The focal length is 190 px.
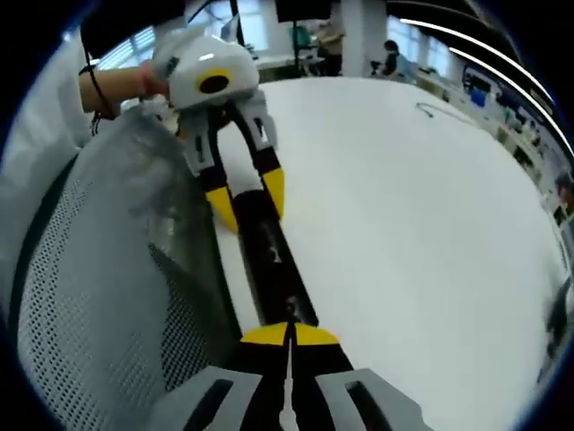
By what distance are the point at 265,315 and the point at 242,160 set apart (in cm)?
21.8

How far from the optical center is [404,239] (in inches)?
6.65

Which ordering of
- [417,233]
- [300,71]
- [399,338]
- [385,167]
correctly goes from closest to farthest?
[399,338]
[417,233]
[385,167]
[300,71]

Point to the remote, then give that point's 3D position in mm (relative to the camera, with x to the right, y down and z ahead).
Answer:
(269, 260), at (-15, 24, 149)

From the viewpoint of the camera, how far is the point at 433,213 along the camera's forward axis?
7.22 inches

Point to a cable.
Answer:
[424,104]

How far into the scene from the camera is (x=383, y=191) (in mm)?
207

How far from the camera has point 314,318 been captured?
129 mm

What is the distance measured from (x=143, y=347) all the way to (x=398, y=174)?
0.328m

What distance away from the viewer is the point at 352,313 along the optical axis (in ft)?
0.449

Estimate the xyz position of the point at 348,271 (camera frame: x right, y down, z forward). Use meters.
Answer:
(0.053, 0.035, 0.158)

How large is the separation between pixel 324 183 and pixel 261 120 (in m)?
0.104

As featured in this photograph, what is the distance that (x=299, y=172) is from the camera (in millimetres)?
234

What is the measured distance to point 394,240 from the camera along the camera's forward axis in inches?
6.68

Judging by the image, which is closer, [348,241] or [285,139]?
[348,241]

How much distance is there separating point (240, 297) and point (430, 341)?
175mm

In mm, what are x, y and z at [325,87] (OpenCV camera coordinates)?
(124, -479, 491)

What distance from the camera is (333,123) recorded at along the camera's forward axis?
1.034 ft
